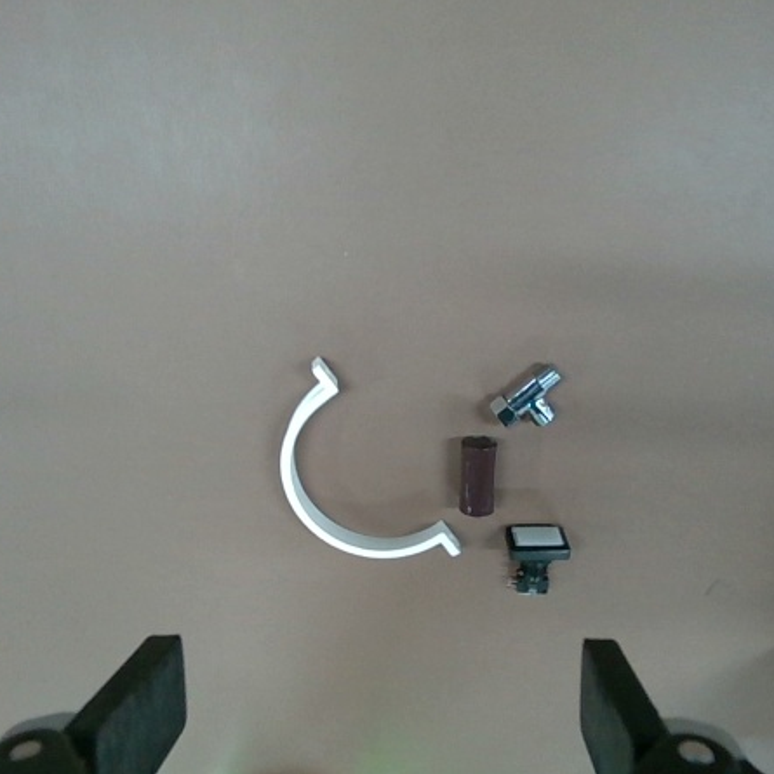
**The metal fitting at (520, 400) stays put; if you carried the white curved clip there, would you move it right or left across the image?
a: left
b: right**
b

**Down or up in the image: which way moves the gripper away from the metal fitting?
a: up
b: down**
b

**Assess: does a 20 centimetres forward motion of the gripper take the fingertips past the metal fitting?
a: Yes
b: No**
b

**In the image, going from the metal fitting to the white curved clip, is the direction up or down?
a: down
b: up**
a

